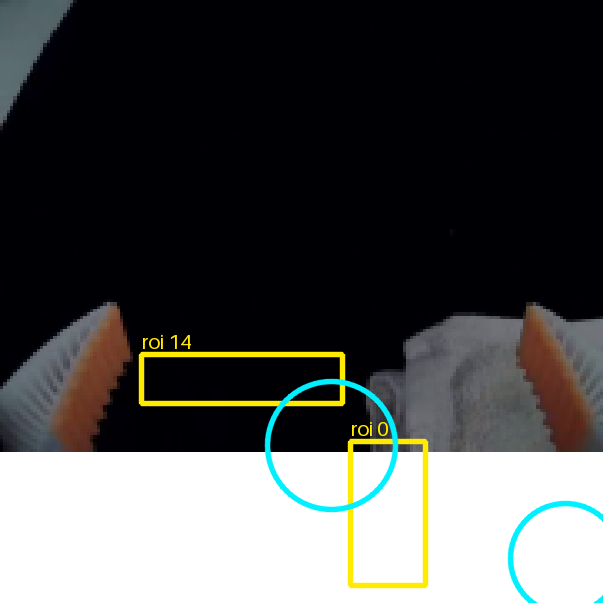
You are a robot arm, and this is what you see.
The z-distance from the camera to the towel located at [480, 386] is 19.3cm.
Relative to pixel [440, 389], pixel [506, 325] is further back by 2.9cm.
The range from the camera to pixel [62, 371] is 9.4cm.
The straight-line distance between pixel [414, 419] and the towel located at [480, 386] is 3.4cm.
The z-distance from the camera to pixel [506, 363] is 20.2cm.
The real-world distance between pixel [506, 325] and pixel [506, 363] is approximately 2.2cm.
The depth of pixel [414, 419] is 17.9cm.
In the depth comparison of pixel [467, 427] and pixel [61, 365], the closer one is pixel [61, 365].
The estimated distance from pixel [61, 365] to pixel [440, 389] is 14.2cm.
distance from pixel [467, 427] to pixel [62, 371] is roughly 14.7cm
